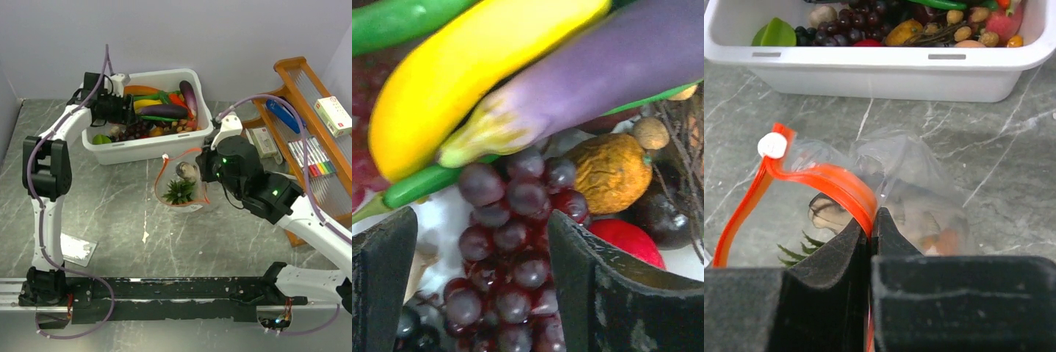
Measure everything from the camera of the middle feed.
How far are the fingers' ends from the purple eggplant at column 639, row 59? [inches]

about 3.9 in

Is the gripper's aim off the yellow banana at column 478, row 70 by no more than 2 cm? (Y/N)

N

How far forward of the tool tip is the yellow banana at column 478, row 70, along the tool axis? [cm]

about 4.2 cm

